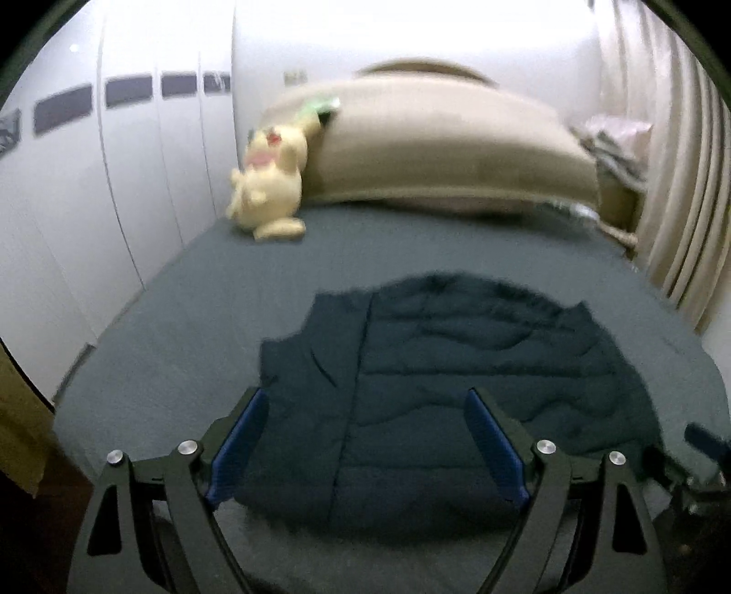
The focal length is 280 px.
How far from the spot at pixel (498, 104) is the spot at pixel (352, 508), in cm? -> 105.0 centimetres
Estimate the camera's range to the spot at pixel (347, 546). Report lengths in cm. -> 17.5 centimetres
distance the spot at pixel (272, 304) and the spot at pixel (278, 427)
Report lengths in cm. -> 26.9 centimetres
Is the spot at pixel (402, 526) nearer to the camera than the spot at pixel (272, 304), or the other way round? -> the spot at pixel (402, 526)
